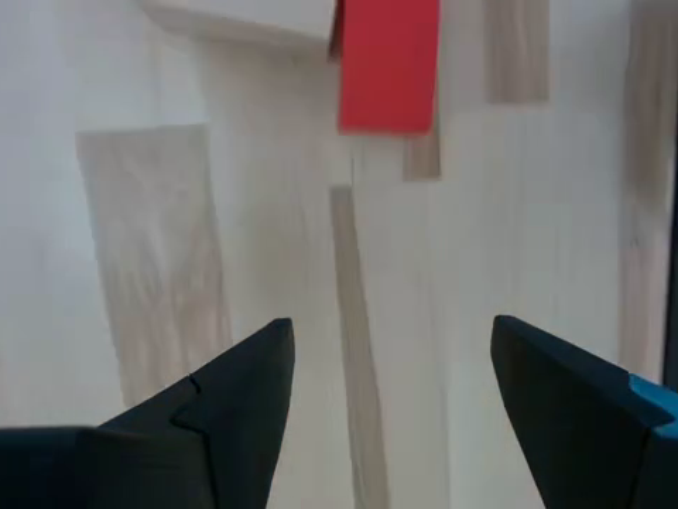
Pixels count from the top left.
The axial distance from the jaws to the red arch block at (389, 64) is 5.6 cm.
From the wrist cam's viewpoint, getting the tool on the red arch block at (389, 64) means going up.
